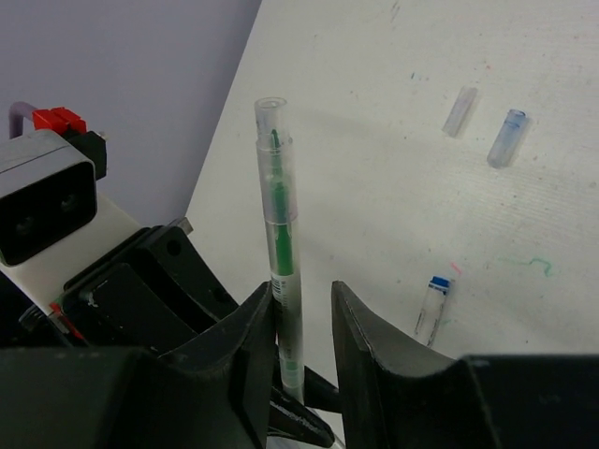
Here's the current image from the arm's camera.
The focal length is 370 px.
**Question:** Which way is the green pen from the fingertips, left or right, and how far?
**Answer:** left by 0.007 meters

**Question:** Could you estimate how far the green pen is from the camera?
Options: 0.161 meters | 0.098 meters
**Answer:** 0.098 meters

